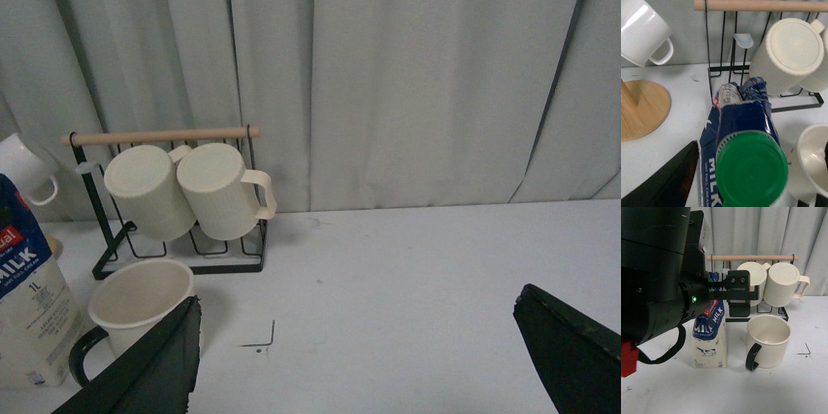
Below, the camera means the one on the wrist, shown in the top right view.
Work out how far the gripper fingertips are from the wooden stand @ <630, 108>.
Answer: 260 mm
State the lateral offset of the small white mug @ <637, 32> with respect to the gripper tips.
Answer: 129 mm left
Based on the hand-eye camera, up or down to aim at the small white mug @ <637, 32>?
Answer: Up
